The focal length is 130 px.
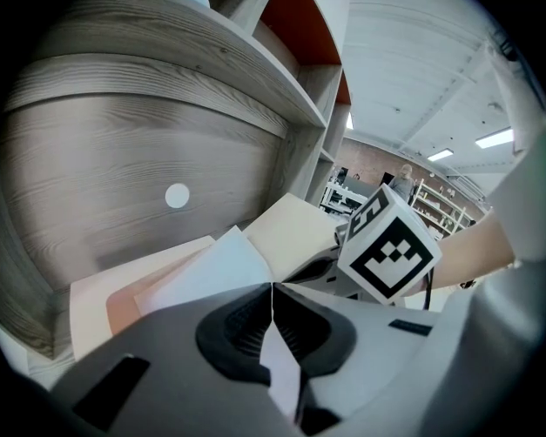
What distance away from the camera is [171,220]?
22.6cm

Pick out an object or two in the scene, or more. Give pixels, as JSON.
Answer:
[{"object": "sheet", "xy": [212, 267]}]

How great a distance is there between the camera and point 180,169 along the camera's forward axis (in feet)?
0.656

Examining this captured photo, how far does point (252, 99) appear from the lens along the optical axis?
21.8 centimetres

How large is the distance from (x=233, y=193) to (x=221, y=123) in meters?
0.172

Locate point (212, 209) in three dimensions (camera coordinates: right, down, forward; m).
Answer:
(-0.147, -0.022, 0.300)

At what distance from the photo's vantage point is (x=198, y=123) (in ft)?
0.601

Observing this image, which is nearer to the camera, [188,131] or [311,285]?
[311,285]

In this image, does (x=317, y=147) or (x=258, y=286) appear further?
(x=317, y=147)

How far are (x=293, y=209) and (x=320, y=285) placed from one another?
0.252m

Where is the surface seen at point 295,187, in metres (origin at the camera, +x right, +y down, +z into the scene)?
(0.070, -0.096, 0.398)

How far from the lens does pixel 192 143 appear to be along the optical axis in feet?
0.634

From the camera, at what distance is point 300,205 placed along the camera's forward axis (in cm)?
37.7

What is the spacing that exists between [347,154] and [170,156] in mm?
5347

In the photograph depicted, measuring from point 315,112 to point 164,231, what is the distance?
1.306ft

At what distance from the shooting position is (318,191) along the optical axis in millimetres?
604

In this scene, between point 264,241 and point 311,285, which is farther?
point 264,241

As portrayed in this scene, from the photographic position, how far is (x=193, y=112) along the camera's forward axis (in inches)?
6.51
